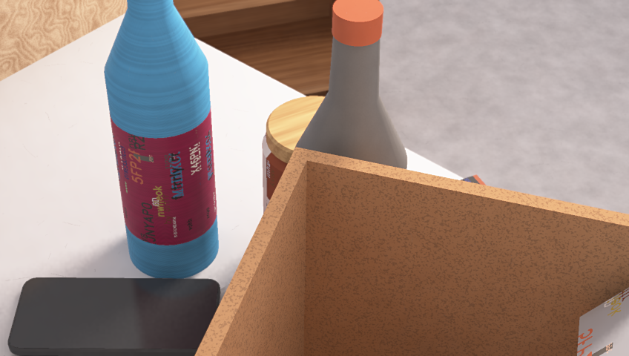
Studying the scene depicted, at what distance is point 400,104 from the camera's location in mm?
2335

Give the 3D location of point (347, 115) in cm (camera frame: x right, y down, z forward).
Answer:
(2.0, -3.9, 65.5)

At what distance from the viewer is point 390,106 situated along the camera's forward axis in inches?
91.73

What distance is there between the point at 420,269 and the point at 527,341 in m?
0.087

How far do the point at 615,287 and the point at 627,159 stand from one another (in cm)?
164.2

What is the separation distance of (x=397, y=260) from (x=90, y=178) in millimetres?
386

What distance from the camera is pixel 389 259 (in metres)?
0.678

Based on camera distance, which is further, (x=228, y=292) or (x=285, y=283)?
(x=285, y=283)

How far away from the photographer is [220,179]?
963 mm

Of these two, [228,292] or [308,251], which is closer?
[228,292]

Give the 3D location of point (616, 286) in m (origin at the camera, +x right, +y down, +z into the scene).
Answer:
(0.182, 0.066, 0.637)

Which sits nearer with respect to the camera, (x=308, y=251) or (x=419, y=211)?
(x=419, y=211)

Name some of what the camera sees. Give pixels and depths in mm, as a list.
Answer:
- phone [113,316]: 825 mm

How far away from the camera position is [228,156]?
0.987 meters

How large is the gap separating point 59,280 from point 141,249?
7.0 cm

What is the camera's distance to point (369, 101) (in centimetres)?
65.4

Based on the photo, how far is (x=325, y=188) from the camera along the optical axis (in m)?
0.654

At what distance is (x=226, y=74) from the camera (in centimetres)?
108.5
